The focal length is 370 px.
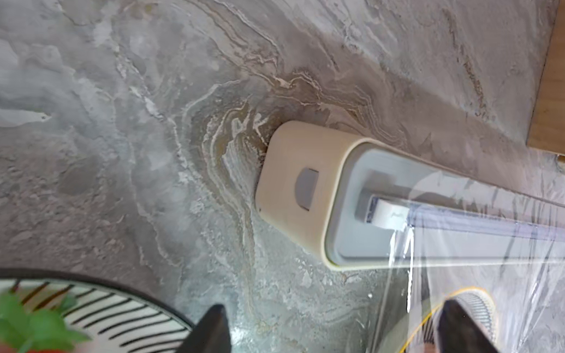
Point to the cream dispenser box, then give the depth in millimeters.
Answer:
(304, 185), 163 millimeters

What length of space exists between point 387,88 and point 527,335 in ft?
1.506

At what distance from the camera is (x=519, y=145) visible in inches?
14.79

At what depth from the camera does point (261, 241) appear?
0.209 meters

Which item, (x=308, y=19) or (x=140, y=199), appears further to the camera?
(x=308, y=19)

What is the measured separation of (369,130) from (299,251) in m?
0.083

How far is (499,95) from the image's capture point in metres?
0.327

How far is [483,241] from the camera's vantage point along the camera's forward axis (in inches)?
8.89

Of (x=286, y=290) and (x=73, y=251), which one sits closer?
(x=73, y=251)

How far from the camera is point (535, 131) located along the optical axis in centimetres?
37.7

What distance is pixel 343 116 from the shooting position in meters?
0.219

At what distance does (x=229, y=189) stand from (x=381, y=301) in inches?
6.35

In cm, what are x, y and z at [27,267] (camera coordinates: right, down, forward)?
(-8.9, 2.8, 15.3)

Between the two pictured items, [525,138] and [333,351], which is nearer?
[333,351]

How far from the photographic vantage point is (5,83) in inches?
5.23

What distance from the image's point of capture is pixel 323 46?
0.652 ft

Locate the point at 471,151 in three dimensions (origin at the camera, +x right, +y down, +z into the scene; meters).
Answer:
(0.174, -0.020, 0.317)

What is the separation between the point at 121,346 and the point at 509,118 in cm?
36.6
